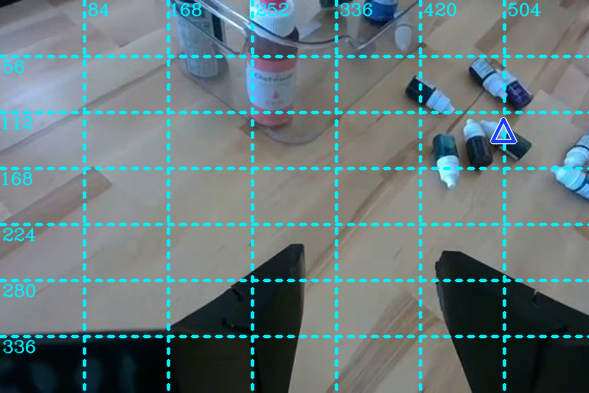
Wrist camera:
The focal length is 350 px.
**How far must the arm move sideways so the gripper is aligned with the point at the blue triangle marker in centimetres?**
Right: 13.3 cm

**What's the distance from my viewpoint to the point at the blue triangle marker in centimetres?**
31.4 cm

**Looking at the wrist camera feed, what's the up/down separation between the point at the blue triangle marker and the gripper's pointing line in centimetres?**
Up: 0.7 cm

